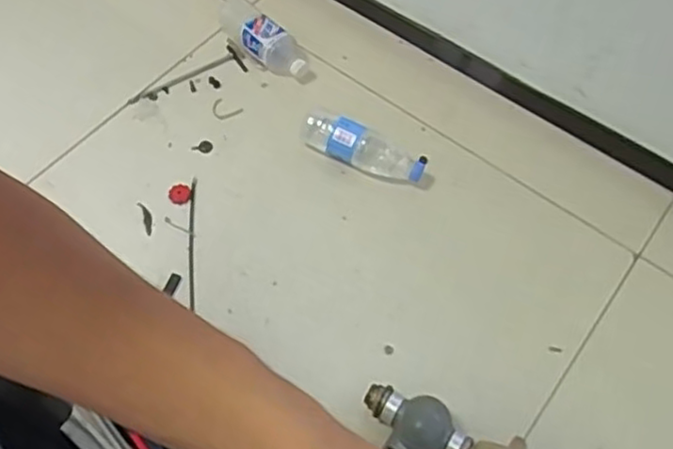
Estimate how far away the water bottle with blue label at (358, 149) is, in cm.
113.9
